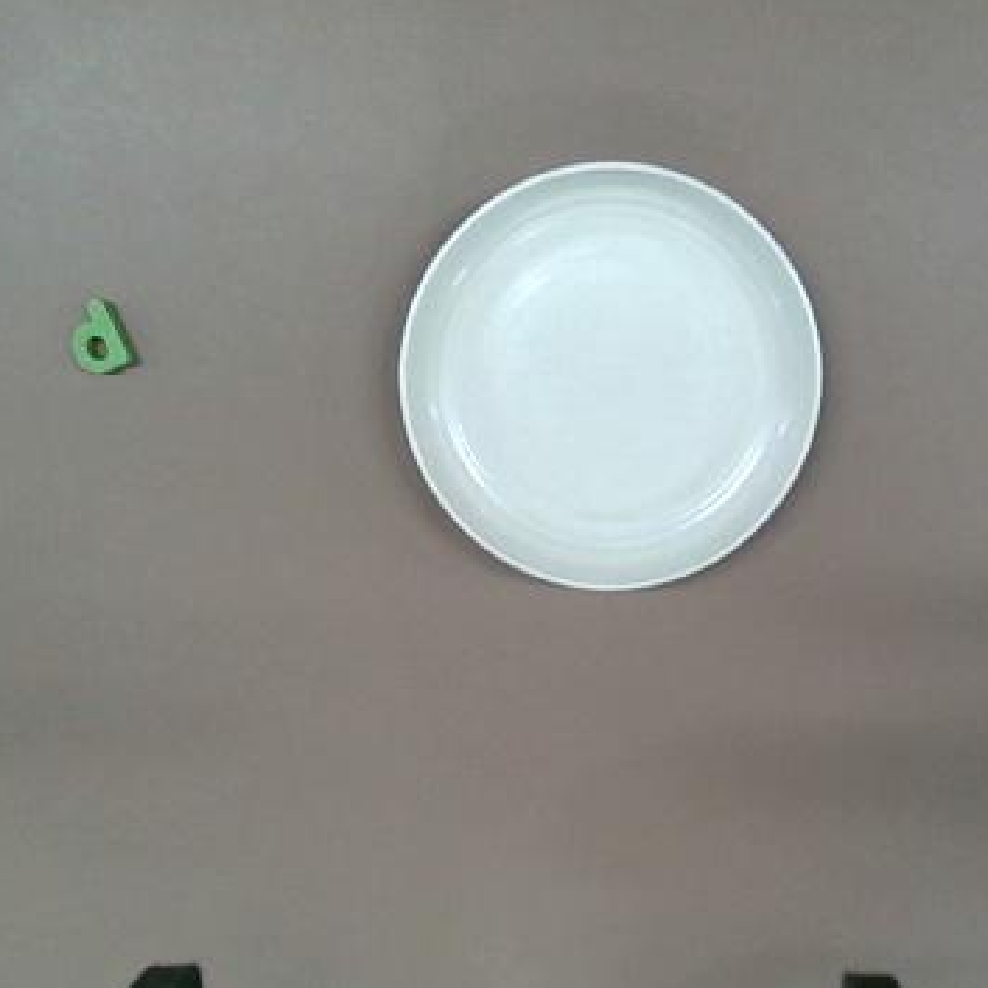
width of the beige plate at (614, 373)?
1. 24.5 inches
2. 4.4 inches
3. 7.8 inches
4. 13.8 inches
3
